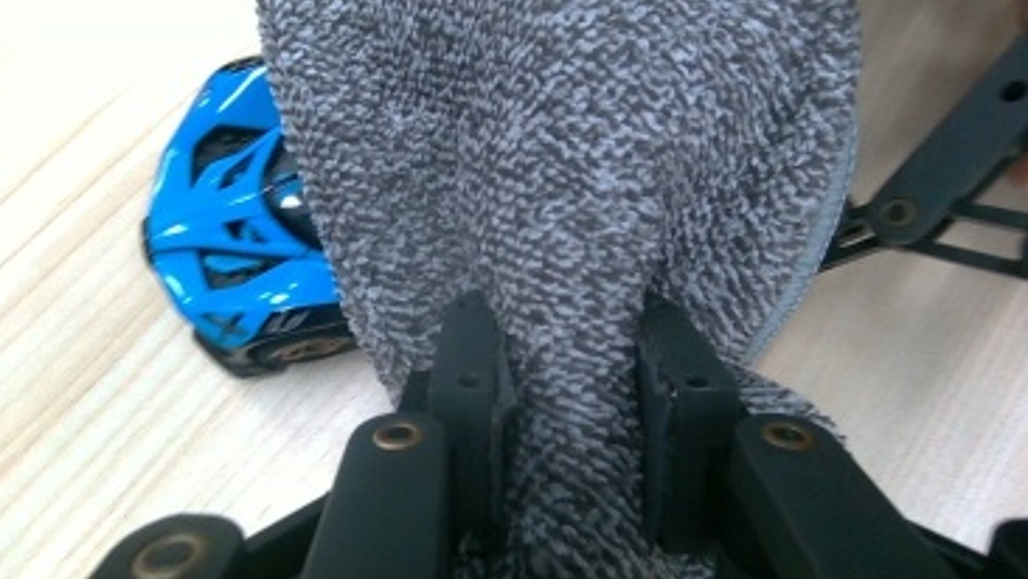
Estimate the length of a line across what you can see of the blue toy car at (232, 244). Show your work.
Physical size ≈ 6.1 cm
Edges: (188, 109), (273, 368)
Size in the image = √((273 - 188)² + (368 - 109)²) = 273 px
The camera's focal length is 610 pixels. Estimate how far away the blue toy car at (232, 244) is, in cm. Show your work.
Distance from the camera = focal length · physical size / size in the image = 610 · 6.1 / 273 = 13.6 cm
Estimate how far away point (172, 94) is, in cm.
16.2
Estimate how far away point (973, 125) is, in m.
0.10
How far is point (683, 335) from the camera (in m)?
0.08
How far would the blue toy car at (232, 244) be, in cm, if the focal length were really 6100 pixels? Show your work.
Distance from the camera = focal length · physical size / size in the image = 6100 · 6.1 / 273 = 136.3 cm
